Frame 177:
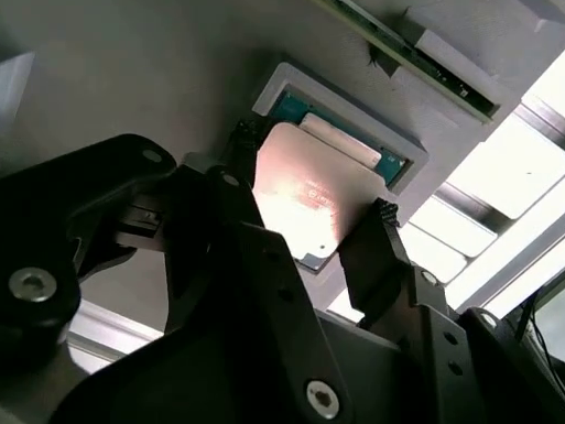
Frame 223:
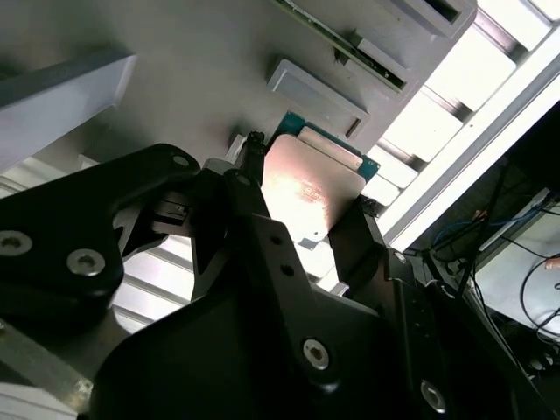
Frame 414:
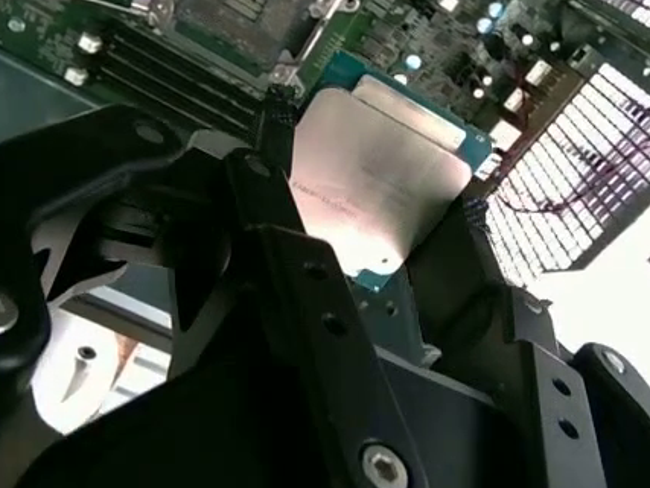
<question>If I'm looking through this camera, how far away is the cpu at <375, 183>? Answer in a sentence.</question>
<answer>It's about 142 mm away.</answer>
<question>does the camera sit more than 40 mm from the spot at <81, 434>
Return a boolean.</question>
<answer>true</answer>
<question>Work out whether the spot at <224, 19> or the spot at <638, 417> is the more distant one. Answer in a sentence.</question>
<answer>I think the spot at <224, 19>.</answer>
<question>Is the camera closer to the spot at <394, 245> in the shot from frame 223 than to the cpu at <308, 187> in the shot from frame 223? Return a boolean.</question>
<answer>false</answer>
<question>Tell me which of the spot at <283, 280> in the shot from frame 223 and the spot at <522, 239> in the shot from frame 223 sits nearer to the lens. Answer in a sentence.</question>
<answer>The spot at <283, 280> in the shot from frame 223 is in front.</answer>
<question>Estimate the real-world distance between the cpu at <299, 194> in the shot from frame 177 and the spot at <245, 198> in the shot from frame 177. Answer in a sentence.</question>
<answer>It comes to 41 mm.</answer>
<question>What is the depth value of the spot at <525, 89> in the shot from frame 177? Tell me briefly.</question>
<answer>About 142 mm.</answer>
